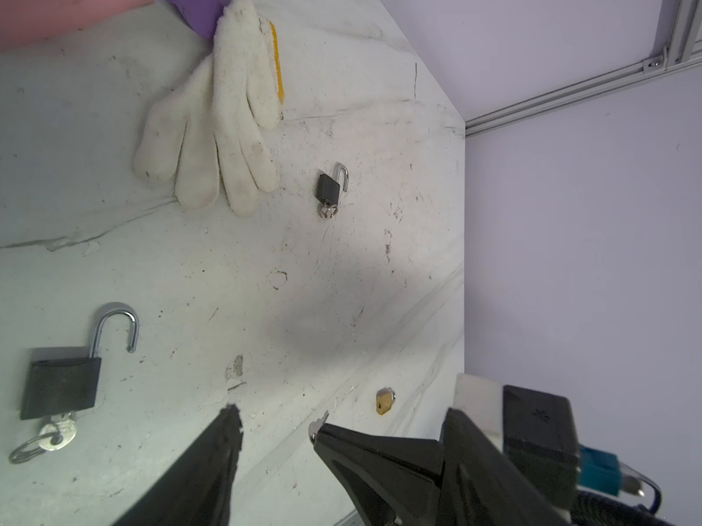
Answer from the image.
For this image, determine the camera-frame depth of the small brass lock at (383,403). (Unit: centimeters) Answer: about 42.7 cm
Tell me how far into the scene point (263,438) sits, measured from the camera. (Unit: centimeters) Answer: about 28.5 cm
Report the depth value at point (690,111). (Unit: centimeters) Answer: about 56.6 cm
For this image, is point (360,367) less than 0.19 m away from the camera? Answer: no
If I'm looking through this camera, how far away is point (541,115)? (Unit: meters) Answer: about 0.720 m
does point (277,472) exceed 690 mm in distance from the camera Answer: no
